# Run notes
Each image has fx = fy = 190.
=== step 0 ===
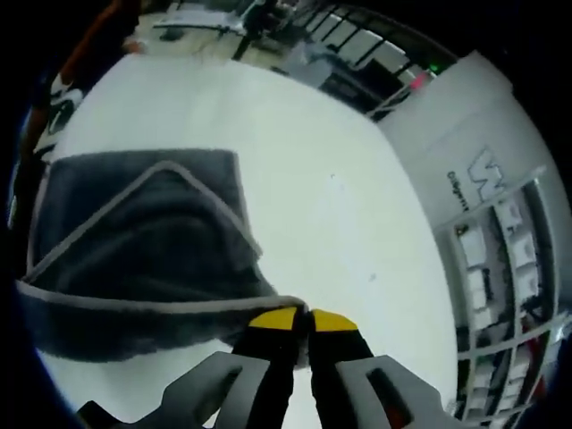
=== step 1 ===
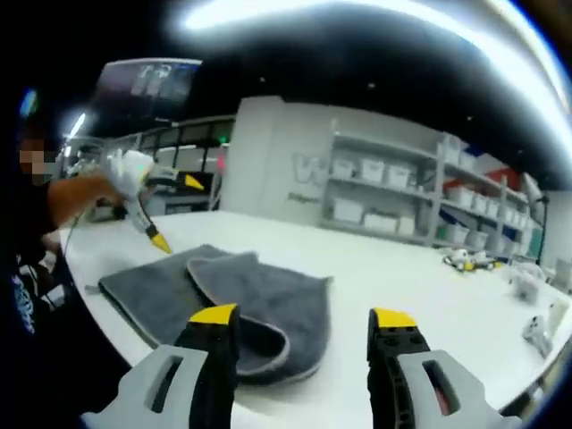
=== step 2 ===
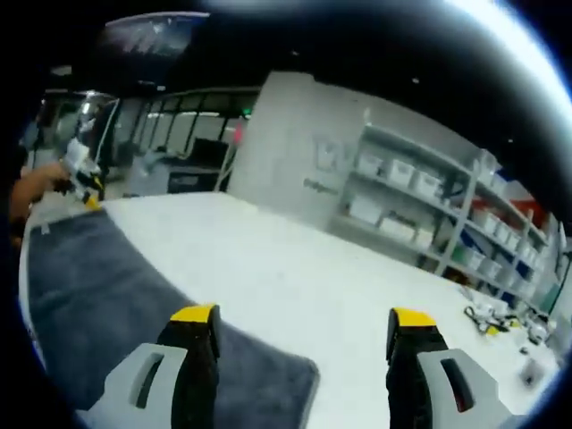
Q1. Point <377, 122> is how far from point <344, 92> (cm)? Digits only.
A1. 67.6

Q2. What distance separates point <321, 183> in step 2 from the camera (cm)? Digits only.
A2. 256.7

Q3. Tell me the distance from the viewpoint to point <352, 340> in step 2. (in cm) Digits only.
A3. 30.3

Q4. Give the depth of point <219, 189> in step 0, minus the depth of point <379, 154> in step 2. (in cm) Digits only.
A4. -202.7

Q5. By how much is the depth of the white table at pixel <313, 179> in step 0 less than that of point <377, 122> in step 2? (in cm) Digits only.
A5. 188.4

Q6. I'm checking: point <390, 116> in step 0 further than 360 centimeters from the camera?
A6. No.

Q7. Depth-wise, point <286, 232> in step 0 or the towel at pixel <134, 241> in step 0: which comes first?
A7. towel at pixel <134, 241> in step 0

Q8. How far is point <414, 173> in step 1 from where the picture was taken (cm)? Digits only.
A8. 248.2

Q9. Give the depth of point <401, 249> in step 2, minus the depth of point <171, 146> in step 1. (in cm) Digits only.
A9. -128.1

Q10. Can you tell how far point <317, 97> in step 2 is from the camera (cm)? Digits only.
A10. 235.9

